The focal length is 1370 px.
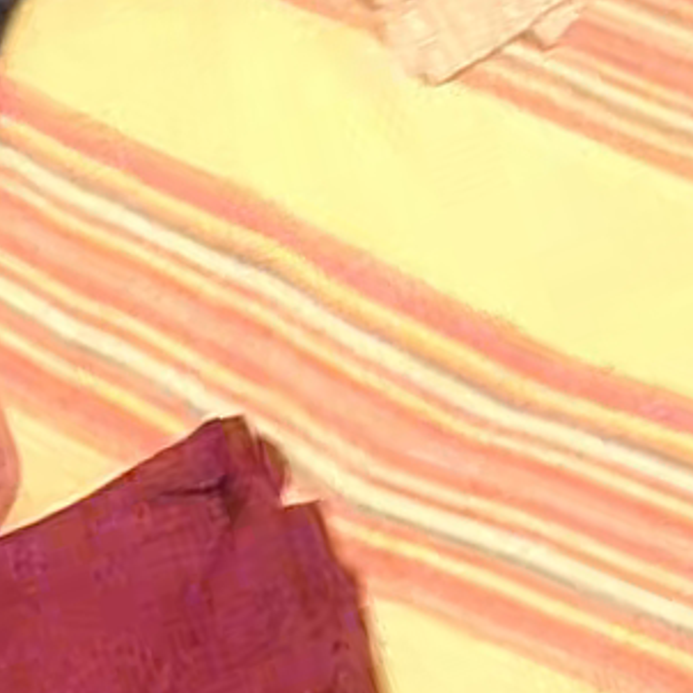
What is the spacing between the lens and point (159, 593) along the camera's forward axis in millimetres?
482

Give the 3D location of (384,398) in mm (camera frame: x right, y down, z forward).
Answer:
(14, 19, 555)

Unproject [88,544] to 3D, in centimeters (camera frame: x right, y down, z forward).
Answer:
(-9.1, 6.9, 49.1)

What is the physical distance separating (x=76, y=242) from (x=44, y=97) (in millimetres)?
72

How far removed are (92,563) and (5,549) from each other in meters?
0.031

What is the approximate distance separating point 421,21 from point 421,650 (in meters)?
0.280

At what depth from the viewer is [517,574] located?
0.536m

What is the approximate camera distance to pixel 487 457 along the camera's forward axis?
0.553 metres

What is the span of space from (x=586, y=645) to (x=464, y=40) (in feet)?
0.877

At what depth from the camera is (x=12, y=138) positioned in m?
0.561

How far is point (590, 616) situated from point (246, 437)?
143 millimetres

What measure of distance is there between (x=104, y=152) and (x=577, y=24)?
23.2 centimetres

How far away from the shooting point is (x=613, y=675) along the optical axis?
0.528 metres

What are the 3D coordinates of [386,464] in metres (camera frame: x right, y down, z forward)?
(0.015, 0.045, 0.547)

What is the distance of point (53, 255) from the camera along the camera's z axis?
544 mm

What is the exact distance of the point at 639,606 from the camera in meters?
0.538

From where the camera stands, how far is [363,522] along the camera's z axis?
0.536 meters

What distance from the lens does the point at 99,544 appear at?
49.1cm
